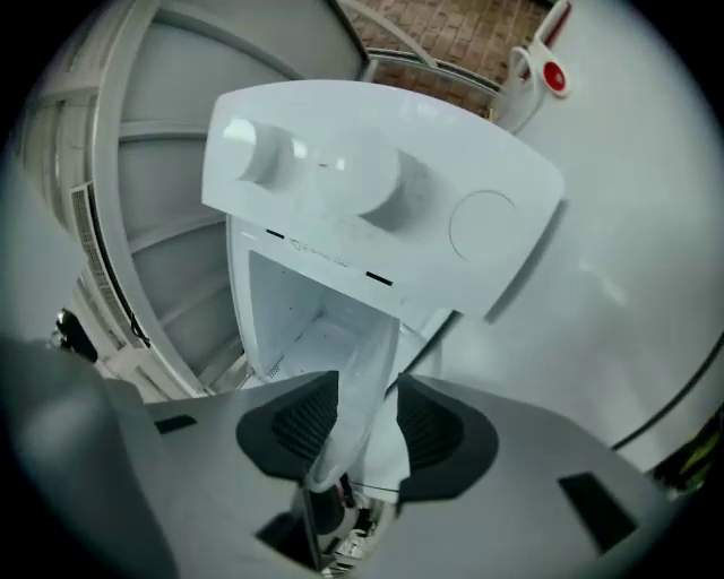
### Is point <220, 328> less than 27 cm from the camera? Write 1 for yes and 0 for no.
0

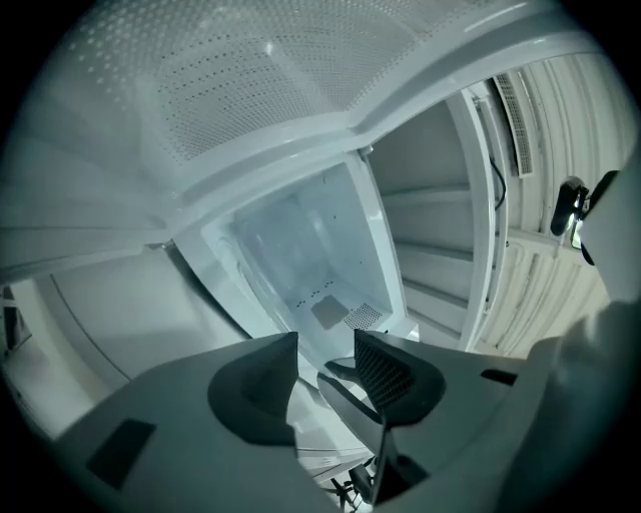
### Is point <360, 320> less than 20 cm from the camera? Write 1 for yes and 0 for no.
0

